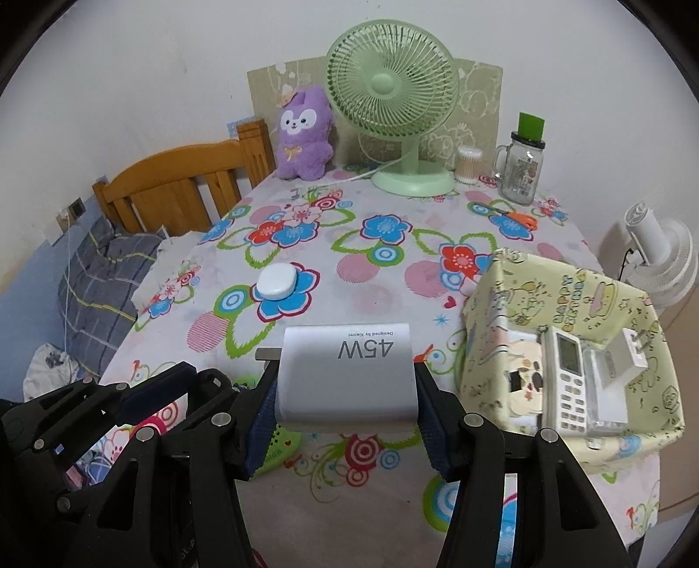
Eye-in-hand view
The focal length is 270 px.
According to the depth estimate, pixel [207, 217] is 80.4 cm from the camera.
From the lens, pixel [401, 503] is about 15.4 cm away.
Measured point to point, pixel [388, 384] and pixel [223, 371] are 20.8 cm apart.
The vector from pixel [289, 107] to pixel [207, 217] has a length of 50.2 cm.
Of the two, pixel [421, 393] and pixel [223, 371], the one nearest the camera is pixel [421, 393].
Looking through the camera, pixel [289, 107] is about 47.5 cm away.
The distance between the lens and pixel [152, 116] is 53.2 cm.
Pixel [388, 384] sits 9.7 cm from the camera.
